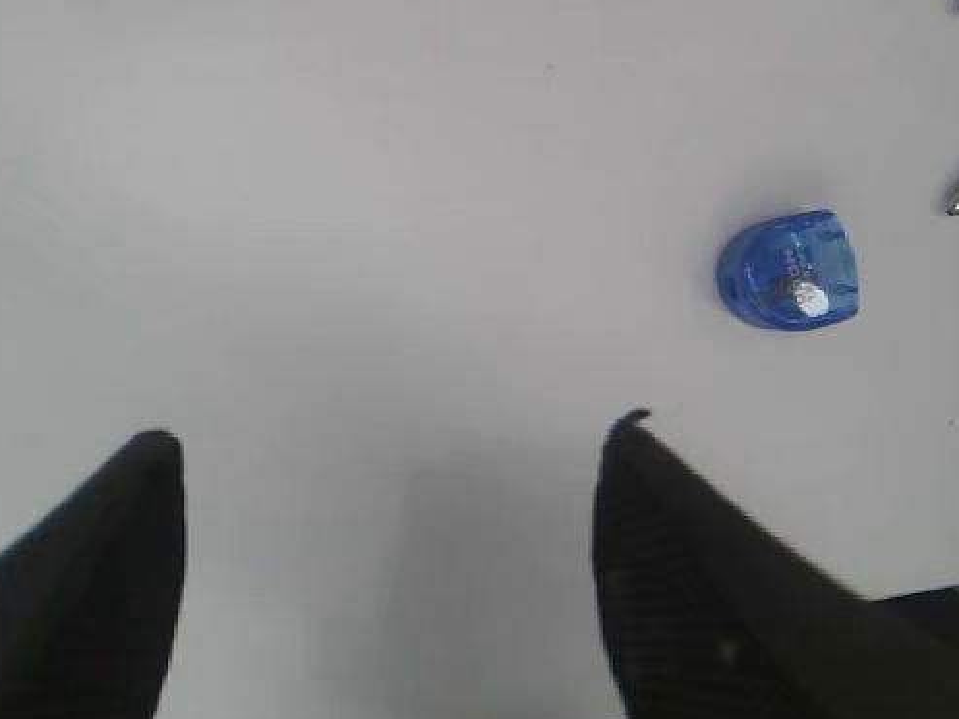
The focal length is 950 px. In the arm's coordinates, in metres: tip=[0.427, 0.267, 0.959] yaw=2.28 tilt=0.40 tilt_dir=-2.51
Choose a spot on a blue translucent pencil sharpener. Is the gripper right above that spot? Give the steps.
Blue translucent pencil sharpener: at (787, 277)
Spot straight below the gripper: (365, 359)
Error right in the image ~ 0.131 m
Error up in the image ~ 0.028 m
Image right, in the arm's axes = (cos(yaw), sin(yaw)) = (cos(2.28), sin(2.28)) = (-0.651, 0.759)
Image up, in the arm's axes = (-sin(yaw), cos(yaw)) = (-0.759, -0.651)
Move = error right * image right + error up * image up = 0.131 * (-0.651, 0.759) + 0.028 * (-0.759, -0.651) = (-0.107, 0.081) m
Target = tip + move = (0.427, 0.267) + (-0.107, 0.081) = (0.320, 0.348) m
Length of the move = sqrt((-0.107)**2 + 0.081**2) = 0.134 m
Lined up (within 0.02 m)? 0.134 >= 0.02, so no
